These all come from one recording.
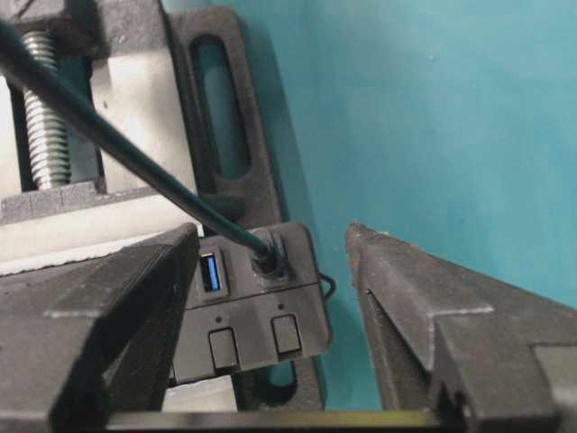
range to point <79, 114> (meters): 0.073
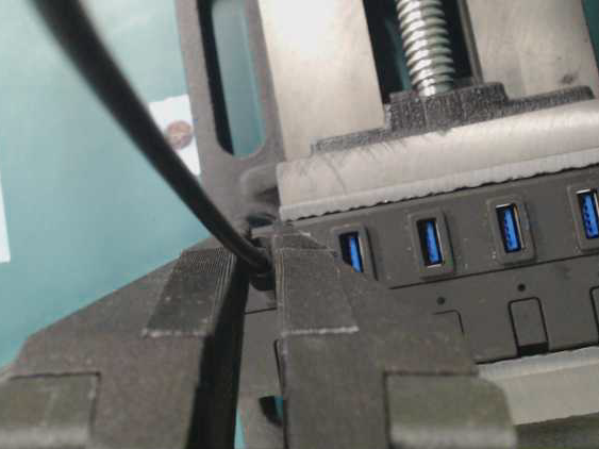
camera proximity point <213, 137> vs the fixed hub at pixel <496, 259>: fixed hub at pixel <496, 259>
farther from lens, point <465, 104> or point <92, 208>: point <92, 208>
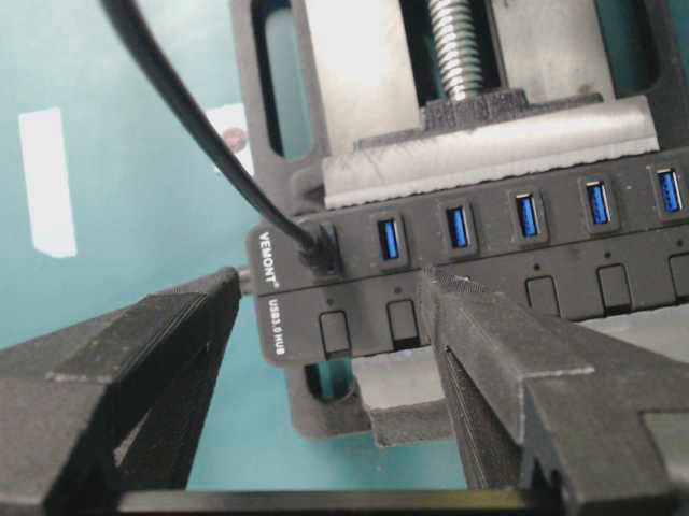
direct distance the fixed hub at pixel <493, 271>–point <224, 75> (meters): 0.144
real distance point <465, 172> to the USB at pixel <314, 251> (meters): 0.056
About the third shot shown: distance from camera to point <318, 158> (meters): 0.264
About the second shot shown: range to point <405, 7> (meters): 0.205
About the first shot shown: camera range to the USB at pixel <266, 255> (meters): 0.160
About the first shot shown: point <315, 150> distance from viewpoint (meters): 0.258
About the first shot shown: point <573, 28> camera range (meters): 0.274
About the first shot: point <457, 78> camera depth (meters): 0.267
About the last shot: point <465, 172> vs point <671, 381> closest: point <671, 381>
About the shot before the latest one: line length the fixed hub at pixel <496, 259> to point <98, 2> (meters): 0.178
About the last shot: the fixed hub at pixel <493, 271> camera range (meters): 0.207
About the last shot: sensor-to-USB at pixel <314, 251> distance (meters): 0.191
